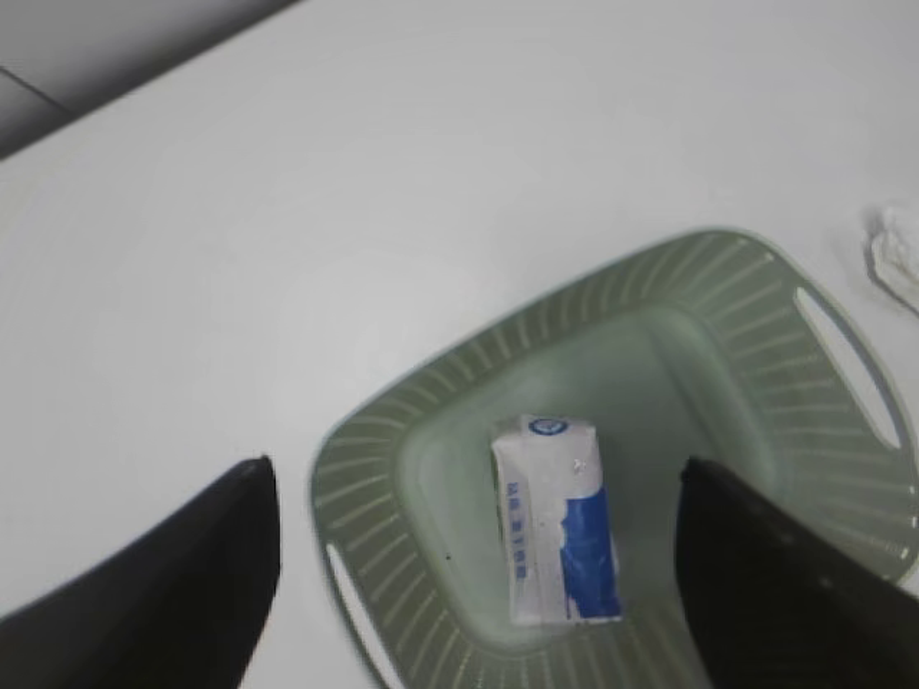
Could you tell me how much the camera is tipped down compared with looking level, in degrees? 84
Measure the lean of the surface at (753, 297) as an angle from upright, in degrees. 9
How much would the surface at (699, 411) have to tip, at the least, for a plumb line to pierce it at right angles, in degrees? 1
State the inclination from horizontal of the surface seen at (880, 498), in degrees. 78
